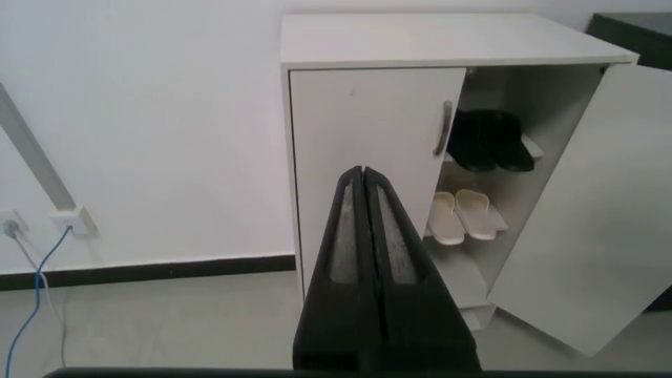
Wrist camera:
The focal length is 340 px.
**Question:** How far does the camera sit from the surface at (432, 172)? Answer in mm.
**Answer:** 647 millimeters.

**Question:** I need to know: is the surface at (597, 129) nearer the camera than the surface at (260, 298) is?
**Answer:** Yes

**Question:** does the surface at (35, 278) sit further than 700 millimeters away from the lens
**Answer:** Yes

